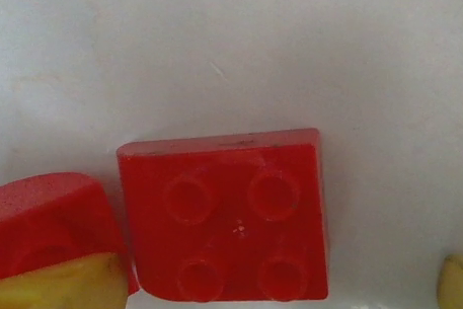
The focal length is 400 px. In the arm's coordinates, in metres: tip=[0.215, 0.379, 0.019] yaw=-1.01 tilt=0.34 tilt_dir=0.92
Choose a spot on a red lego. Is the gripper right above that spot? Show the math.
Red lego: at (226, 217)
Going straight down, the gripper lands at: (285, 274)
Gap right in the picture: about -0.010 m
Gap up in the picture: about 0.019 m
Picture right, in the arm's axes = (cos(yaw), sin(yaw)) = (cos(-1.01), sin(-1.01)) = (0.532, -0.847)
Picture up, in the arm's axes = (-sin(yaw), cos(yaw)) = (0.847, 0.532)
Move = gap right * picture right + gap up * picture up = -0.010 * (0.532, -0.847) + 0.019 * (0.847, 0.532) = (0.011, 0.019) m
Target = tip + move = (0.215, 0.379) + (0.011, 0.019) = (0.226, 0.398) m
Distance to move = sqrt(0.011^2 + 0.019^2) = 0.022 m
Lined up (within 0.02 m)? 0.022 >= 0.02, so no
